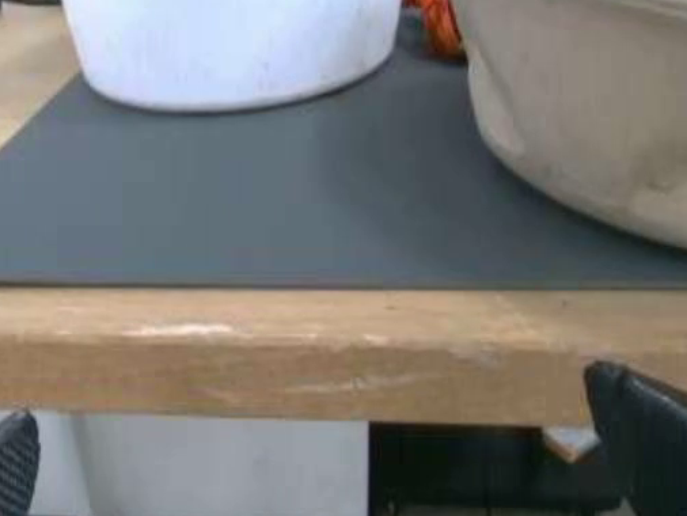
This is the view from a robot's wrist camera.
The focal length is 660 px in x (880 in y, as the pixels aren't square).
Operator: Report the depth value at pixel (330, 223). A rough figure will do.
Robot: 243 mm.
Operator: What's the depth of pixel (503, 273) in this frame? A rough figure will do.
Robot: 215 mm.
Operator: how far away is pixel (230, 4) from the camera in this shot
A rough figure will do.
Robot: 310 mm.
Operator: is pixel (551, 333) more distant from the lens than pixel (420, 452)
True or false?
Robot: False.
